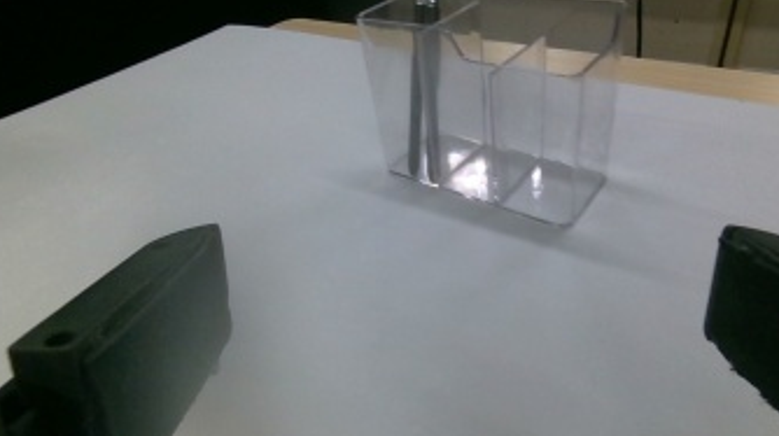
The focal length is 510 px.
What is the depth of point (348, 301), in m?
0.243
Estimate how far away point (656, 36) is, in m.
1.356
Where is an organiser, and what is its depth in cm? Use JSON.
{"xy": [495, 87], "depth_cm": 23.9}
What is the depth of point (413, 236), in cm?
27.5
